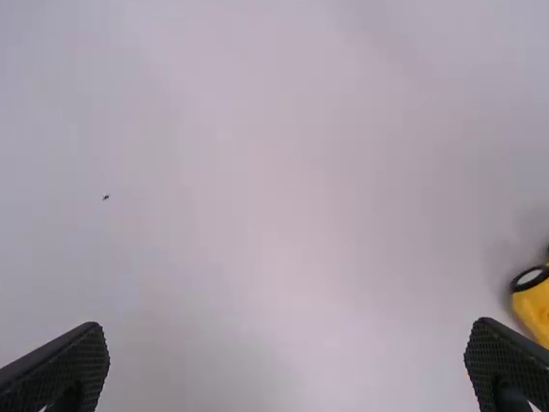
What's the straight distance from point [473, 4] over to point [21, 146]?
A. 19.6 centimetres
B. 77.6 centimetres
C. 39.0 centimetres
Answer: C
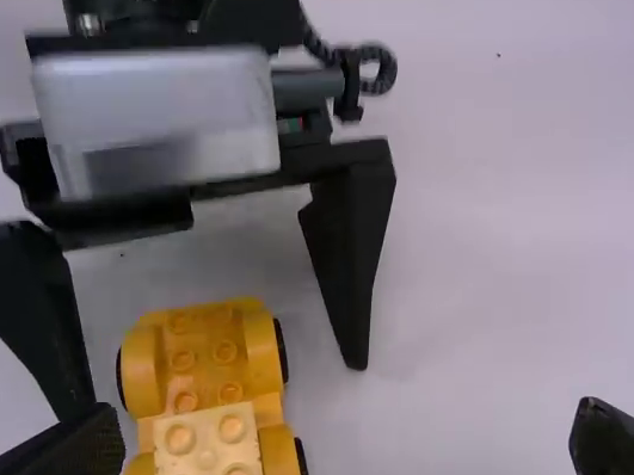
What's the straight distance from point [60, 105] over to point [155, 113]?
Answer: 1.6 centimetres.
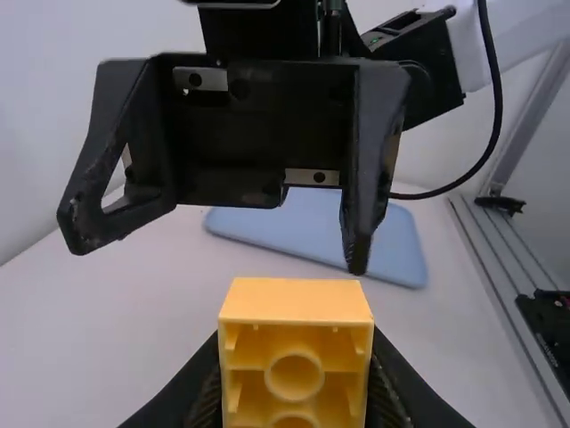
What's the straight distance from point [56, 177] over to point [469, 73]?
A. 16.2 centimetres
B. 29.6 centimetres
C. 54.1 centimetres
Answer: C
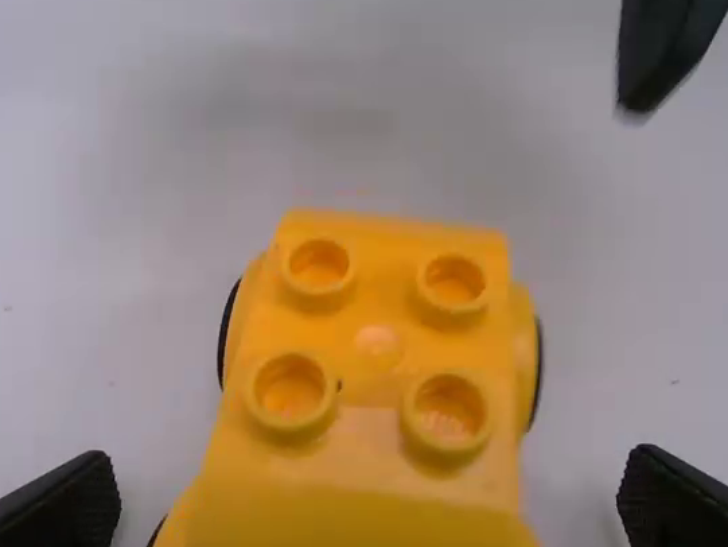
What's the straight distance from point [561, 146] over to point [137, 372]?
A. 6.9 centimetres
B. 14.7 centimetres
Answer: B
